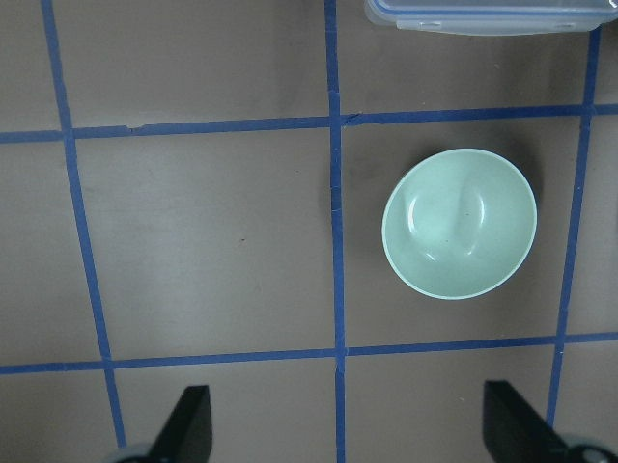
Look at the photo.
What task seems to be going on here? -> Unclear, possibly picking up the bowl
Range to the green bowl located at (458, 222) in centimeters? Reply in plain English. -> That's 43.9 cm.
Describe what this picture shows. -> A pale green bowl sits on a grey surface marked with a grid of blue lines, with part of a pale plastic container at the top edge and dark gripper fingers at the bottom.
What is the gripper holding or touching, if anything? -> The gripper isn't holding or touching anything.
